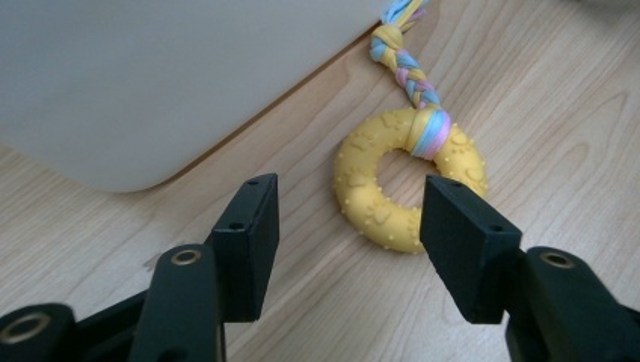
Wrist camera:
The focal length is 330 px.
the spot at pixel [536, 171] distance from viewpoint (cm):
16.8
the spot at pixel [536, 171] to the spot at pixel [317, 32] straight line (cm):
13.1
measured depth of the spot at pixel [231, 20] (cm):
10.9
